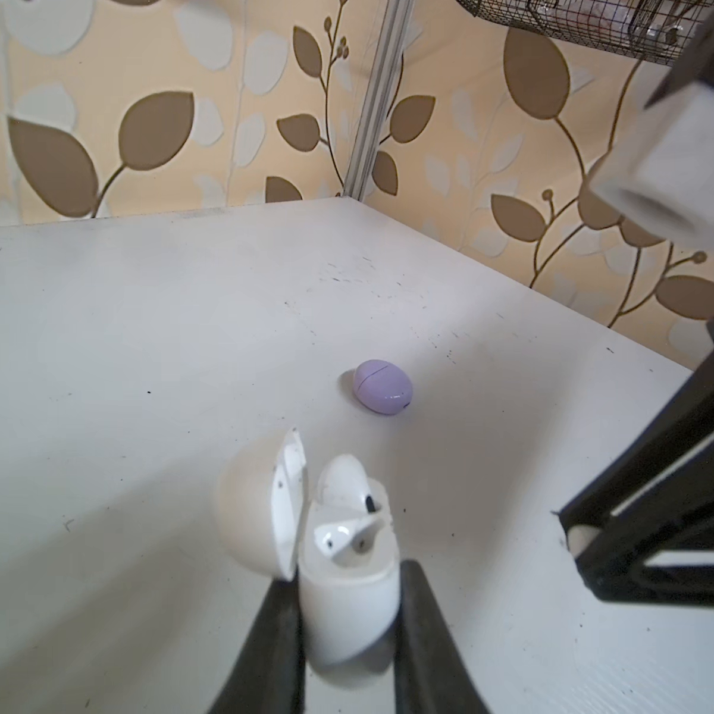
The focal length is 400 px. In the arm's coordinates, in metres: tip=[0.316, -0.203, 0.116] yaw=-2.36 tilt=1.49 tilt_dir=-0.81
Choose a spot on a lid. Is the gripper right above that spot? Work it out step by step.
Lid: at (258, 501)
Where the gripper would land: (348, 585)
Error right in the picture ≈ -0.024 m
Error up in the picture ≈ 0.006 m
Picture right, in the arm's axes = (cos(yaw), sin(yaw)) = (cos(-2.36), sin(-2.36)) = (-0.710, -0.704)
Picture up, in the arm's axes = (-sin(yaw), cos(yaw)) = (0.704, -0.710)
Move = error right × picture right + error up × picture up = -0.024 × (-0.710, -0.704) + 0.006 × (0.704, -0.710) = (0.021, 0.013) m
New position = tip + move = (0.316, -0.203) + (0.021, 0.013) = (0.337, -0.190) m
Distance to move = √(0.021² + 0.013²) = 0.025 m
Lined up (within 0.02 m)? 0.025 ≥ 0.02, so no
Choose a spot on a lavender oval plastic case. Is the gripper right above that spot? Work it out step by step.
Lavender oval plastic case: at (381, 385)
Where the gripper would land: (348, 585)
Error right in the picture ≈ 0.045 m
Error up in the picture ≈ 0.199 m
Picture right, in the arm's axes = (cos(yaw), sin(yaw)) = (cos(-2.36), sin(-2.36)) = (-0.710, -0.704)
Picture up, in the arm's axes = (-sin(yaw), cos(yaw)) = (0.704, -0.710)
Move = error right × picture right + error up × picture up = 0.045 × (-0.710, -0.704) + 0.199 × (0.704, -0.710) = (0.108, -0.173) m
New position = tip + move = (0.316, -0.203) + (0.108, -0.173) = (0.424, -0.376) m
Distance to move = √(0.108² + (-0.173)²) = 0.204 m
Lined up (within 0.02 m)? 0.204 ≥ 0.02, so no
